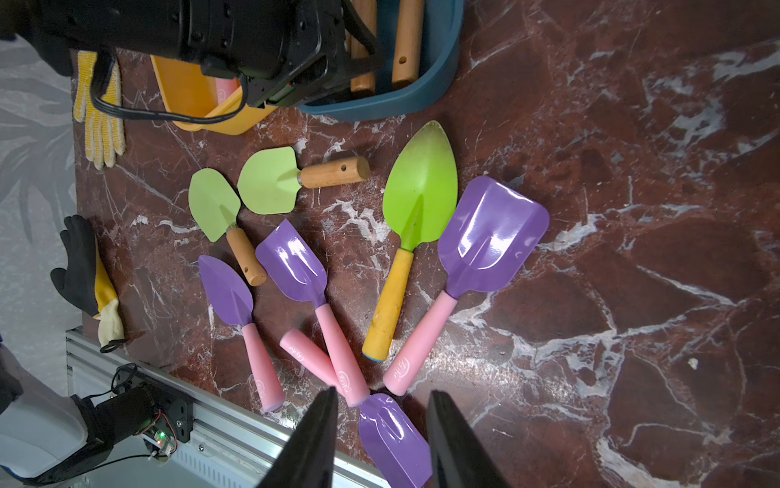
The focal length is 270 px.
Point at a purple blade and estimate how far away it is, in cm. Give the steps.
Pixel: (497, 227)
Opposite edges: (459, 297), (515, 192)
Size in pixels = sqrt((515 - 459)^2 + (297 - 192)^2) = 119 px
Real size ≈ 9.7 cm
Distance from the camera = focal length * real size / size in pixels = 270 * 9.7 / 119 = 22.0 cm
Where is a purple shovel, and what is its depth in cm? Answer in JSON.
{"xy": [226, 288], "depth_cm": 37.5}
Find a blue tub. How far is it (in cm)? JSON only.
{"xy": [443, 21], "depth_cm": 24.9}
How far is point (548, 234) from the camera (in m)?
0.230
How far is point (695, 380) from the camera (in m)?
0.200
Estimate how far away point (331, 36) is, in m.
0.167
